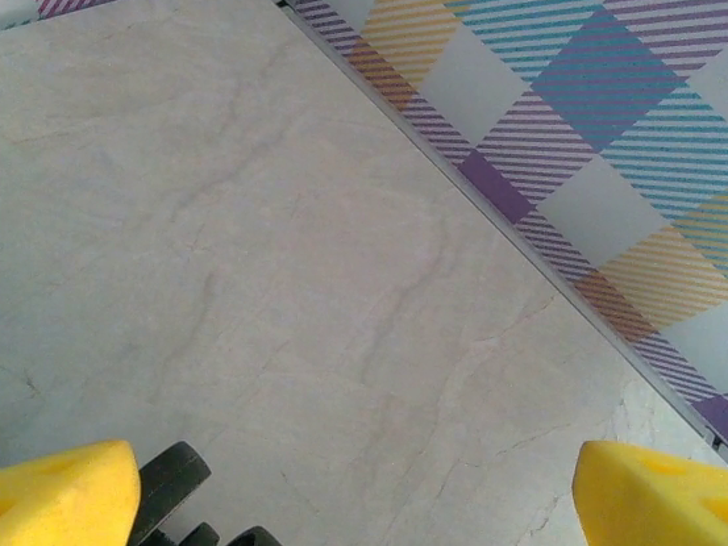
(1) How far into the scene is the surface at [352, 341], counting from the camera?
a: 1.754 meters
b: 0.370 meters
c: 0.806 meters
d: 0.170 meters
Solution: b
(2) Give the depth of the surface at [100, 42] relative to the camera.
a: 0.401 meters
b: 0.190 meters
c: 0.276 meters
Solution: a
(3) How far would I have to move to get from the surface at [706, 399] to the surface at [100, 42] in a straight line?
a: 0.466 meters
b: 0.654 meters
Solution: b
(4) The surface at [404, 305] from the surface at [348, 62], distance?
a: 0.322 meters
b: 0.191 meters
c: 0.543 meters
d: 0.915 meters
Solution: a
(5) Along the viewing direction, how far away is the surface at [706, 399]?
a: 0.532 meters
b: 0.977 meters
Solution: a
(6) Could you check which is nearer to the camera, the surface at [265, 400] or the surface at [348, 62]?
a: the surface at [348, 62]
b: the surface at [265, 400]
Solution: b
